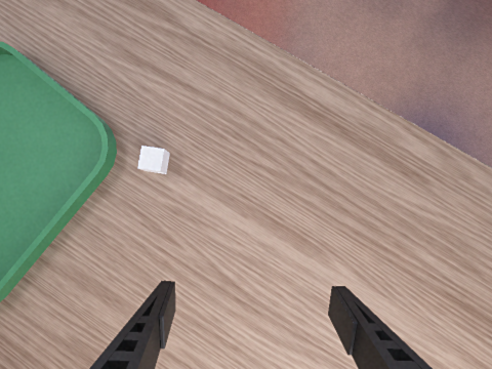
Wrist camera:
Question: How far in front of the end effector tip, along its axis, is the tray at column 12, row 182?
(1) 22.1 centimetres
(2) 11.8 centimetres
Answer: (1) 22.1 centimetres

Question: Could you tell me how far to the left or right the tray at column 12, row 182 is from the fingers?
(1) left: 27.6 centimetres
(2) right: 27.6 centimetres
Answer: (1) left: 27.6 centimetres

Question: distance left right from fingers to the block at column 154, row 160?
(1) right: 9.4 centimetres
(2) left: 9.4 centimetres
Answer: (2) left: 9.4 centimetres

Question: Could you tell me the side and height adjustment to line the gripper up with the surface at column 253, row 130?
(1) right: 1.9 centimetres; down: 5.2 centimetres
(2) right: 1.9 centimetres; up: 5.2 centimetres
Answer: (2) right: 1.9 centimetres; up: 5.2 centimetres

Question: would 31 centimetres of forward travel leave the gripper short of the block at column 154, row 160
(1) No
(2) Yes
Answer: (1) No

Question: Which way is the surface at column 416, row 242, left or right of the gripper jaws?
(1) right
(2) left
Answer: (1) right

